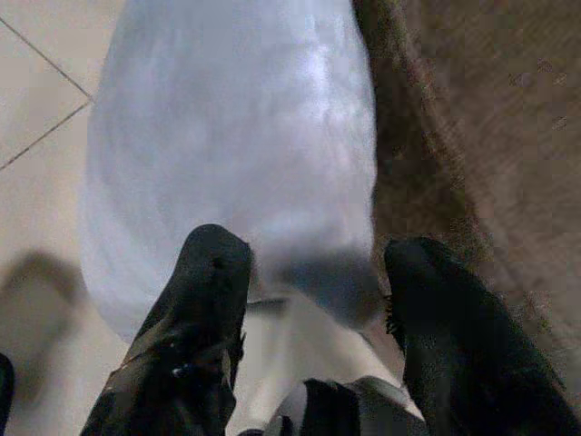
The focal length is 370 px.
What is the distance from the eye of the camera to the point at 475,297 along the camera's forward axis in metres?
0.071

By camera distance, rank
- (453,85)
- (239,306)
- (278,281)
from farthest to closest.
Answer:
(453,85)
(278,281)
(239,306)

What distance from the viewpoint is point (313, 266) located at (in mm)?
97

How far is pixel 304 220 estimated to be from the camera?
99mm

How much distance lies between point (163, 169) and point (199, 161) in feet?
0.087

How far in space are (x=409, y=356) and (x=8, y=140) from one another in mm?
602

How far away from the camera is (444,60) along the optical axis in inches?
5.30

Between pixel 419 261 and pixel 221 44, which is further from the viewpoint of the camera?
pixel 221 44

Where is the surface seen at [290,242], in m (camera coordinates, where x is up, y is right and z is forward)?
(-0.007, -0.001, 0.099)

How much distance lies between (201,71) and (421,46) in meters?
0.086

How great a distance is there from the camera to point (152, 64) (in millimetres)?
165

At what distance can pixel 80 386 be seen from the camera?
440mm

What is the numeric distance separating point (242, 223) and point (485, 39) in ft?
0.346

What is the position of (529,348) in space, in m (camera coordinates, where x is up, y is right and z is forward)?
(-0.023, 0.042, 0.064)

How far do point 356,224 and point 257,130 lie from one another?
4.6cm

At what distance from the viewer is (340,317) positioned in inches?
3.94

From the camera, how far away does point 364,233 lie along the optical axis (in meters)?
0.102

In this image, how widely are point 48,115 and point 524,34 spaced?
0.580 metres

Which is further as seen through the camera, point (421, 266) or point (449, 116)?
point (449, 116)

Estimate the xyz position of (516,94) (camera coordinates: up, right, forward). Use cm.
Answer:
(4.2, 7.6, 12.2)

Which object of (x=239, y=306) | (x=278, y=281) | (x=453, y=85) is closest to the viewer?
(x=239, y=306)

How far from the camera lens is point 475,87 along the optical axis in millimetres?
130

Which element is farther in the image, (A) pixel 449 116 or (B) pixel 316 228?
(A) pixel 449 116
